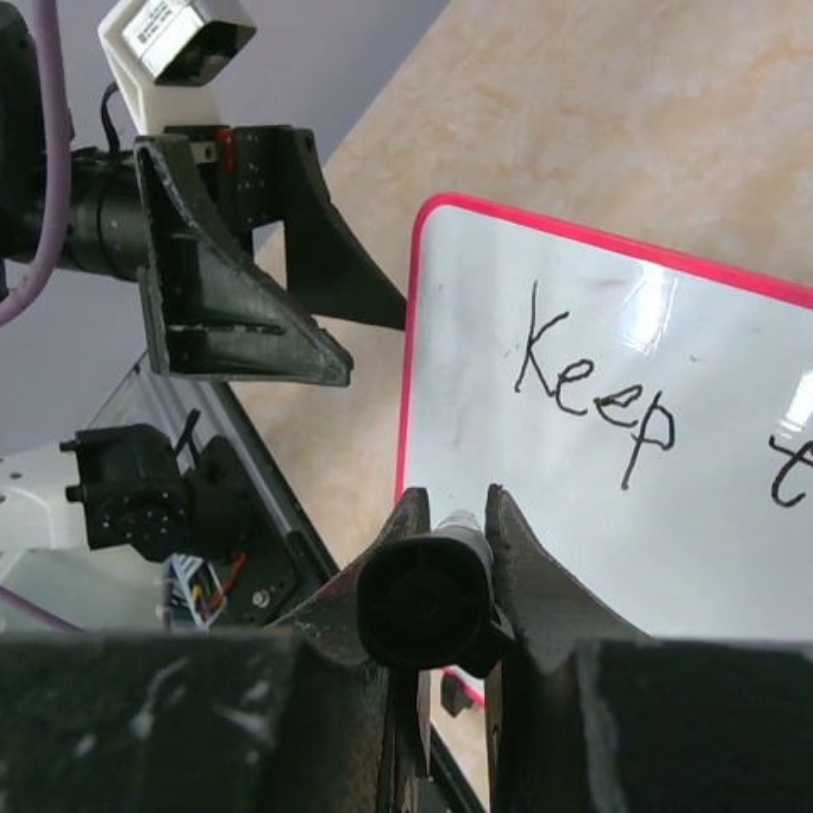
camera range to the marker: 74 millimeters
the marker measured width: 15 millimeters
